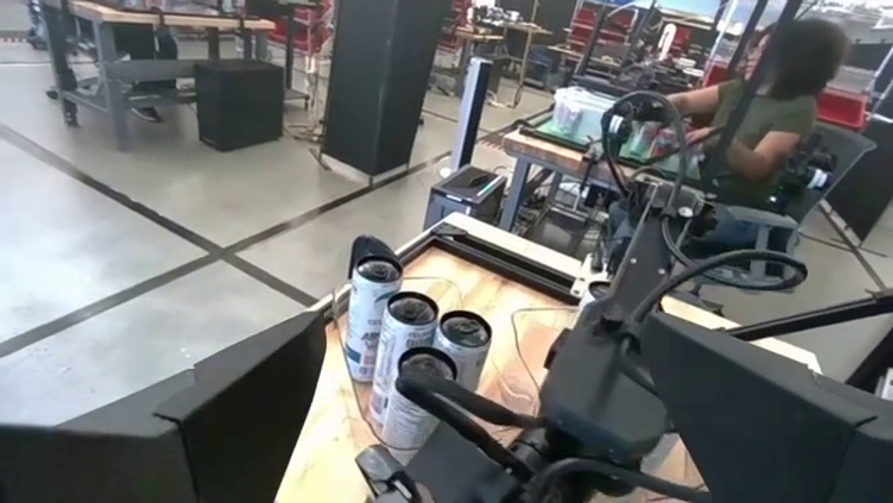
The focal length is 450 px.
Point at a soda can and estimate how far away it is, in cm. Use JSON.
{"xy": [463, 336], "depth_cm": 44.0}
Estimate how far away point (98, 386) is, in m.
1.449
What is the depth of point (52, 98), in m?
3.394
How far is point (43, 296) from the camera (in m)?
1.728
